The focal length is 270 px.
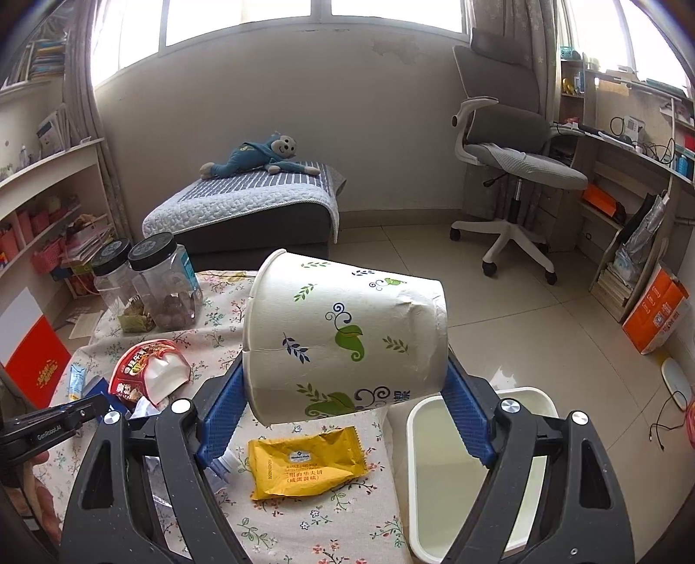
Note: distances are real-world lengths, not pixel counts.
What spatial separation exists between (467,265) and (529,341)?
443mm

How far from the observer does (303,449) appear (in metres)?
0.244

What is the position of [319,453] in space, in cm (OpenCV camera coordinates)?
(-2.9, 17.9, 24.1)

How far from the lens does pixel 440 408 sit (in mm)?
303

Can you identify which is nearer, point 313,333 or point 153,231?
point 313,333

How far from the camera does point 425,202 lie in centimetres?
131.8

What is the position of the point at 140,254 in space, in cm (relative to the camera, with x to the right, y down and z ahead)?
(-32.5, -4.5, 32.8)

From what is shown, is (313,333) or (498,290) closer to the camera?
(313,333)

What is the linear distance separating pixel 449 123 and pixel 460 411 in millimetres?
1369

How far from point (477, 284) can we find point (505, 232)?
325 mm

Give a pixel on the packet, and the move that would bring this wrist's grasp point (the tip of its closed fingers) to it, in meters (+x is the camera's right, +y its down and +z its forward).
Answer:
[306,460], offset (-0.045, 0.151, 0.108)

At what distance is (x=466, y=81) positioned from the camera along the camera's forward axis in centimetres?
83.2

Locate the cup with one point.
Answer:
[347, 329]

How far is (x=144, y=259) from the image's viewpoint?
319 mm

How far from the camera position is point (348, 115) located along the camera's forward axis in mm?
1021

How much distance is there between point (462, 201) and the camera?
4.376 ft

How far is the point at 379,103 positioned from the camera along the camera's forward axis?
999 millimetres

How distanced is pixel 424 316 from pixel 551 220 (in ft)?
4.824

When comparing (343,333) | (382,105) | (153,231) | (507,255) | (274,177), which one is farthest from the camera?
(507,255)

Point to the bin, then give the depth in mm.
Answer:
(534, 398), 286 mm
